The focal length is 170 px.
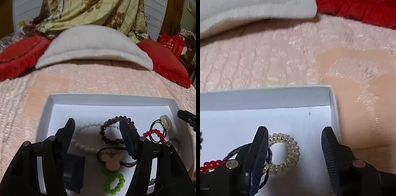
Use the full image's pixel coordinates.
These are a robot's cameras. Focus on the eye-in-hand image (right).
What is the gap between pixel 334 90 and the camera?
189 mm

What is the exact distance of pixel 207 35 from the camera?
1.019 ft

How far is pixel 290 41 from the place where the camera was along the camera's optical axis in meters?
0.262

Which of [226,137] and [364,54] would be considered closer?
[226,137]

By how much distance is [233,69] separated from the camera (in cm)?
25.3

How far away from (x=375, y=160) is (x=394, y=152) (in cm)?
2.2

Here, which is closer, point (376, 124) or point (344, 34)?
point (376, 124)

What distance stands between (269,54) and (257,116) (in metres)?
0.110

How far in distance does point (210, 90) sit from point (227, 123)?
0.076 m

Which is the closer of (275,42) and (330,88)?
(330,88)

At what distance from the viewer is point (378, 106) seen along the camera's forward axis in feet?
0.547

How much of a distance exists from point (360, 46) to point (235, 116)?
0.192 metres

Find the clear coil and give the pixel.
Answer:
(293, 154)

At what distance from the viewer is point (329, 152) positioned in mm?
98

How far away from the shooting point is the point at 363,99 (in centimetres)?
17.5

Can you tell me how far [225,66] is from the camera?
26.2 centimetres

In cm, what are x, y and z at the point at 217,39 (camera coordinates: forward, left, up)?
(32.7, 17.6, 12.7)

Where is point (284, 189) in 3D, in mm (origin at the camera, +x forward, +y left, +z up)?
(141, 11, -85)
